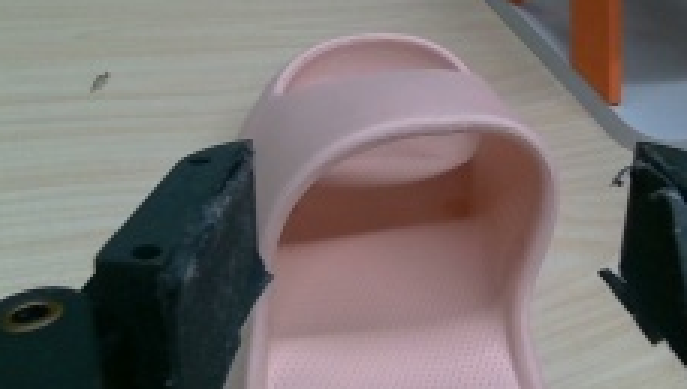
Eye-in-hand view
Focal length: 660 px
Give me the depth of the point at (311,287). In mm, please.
232 millimetres
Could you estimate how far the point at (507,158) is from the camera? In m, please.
0.203 metres
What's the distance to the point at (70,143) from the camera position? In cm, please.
26.9 centimetres
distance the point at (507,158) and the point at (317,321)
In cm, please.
8.3 centimetres
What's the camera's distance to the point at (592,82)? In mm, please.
337 millimetres
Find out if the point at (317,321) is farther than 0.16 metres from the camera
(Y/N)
Y
